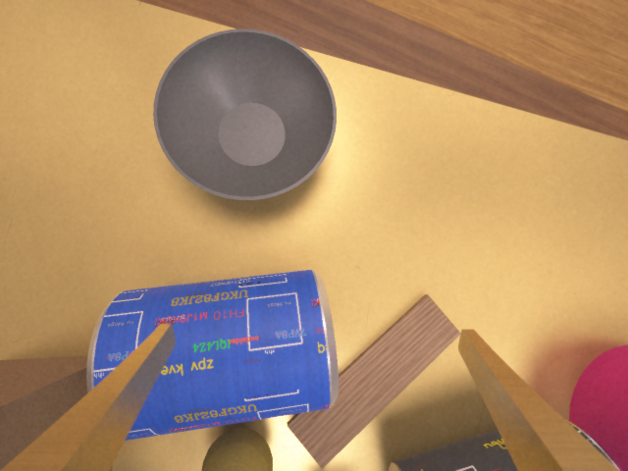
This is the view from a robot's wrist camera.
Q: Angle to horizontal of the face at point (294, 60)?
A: Roughly 60°
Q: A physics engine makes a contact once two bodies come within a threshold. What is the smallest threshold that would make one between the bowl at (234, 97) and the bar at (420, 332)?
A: Roughly 113 mm
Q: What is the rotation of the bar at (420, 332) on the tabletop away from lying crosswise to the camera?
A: Roughly 40°
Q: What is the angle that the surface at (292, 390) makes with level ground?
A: Roughly 27°
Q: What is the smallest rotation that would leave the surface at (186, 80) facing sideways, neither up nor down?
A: Roughly 38°
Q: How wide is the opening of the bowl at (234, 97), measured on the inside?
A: Roughly 106 mm
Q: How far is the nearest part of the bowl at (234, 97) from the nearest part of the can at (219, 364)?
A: Roughly 44 mm
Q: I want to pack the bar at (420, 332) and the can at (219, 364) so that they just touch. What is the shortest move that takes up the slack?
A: Roughly 14 mm
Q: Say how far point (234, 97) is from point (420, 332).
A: Roughly 206 mm
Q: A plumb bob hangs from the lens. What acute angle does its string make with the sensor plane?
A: Roughly 81°
